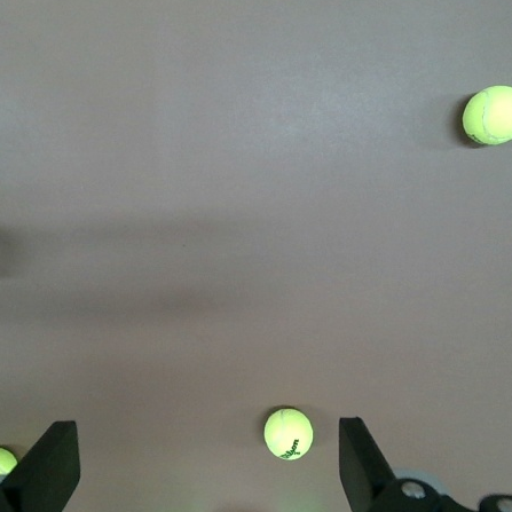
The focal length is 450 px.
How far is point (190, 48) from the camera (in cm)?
54.1
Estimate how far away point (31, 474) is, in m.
0.12
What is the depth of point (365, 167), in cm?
56.8
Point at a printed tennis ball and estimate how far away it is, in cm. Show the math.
Position in the image: (496, 113)
Edge pixels: (483, 91), (508, 140)
Apparent size = √((508 − 483)² + (140 − 91)²) = 55 px
Physical size ≈ 6.3 cm
Distance from the camera = focal length × physical size ÷ apparent size = 450 × 6.3 ÷ 55 = 51.5 cm
